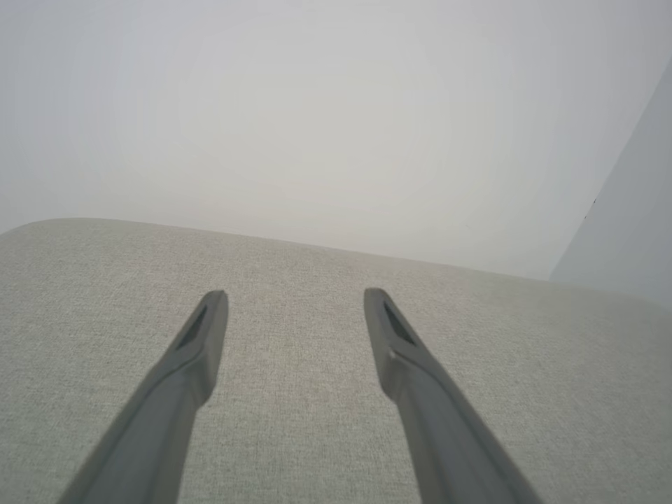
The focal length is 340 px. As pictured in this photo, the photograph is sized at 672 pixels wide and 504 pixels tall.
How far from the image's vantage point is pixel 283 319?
330 millimetres

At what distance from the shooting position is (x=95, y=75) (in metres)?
0.523

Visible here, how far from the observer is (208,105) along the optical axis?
573 millimetres

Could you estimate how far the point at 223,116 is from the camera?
58.6 cm

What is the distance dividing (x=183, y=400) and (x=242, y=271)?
333 mm

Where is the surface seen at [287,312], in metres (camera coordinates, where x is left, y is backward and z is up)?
(0.048, -0.341, -0.060)

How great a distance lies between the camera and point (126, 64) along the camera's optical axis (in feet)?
1.714

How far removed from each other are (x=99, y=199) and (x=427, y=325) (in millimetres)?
632

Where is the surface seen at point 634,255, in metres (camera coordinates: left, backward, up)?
(-0.684, -0.831, -0.007)

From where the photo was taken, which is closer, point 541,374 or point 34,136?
point 541,374

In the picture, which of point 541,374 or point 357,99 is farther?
point 357,99

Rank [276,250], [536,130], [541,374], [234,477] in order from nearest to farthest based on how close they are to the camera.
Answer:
[234,477] < [541,374] < [276,250] < [536,130]

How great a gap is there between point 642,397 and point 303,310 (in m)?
0.345

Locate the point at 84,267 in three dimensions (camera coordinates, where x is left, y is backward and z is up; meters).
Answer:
(0.276, -0.349, -0.017)

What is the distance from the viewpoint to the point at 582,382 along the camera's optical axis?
35.2cm

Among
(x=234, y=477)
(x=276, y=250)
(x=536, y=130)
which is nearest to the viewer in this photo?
(x=234, y=477)

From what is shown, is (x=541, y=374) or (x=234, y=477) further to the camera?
(x=541, y=374)

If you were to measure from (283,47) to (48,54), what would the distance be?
0.390 meters

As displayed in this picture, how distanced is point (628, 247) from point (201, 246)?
94.3 cm

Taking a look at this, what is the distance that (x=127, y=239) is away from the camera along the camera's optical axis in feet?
1.385

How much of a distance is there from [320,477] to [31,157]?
0.725m

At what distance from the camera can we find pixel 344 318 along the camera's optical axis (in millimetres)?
350

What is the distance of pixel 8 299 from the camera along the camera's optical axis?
0.286m
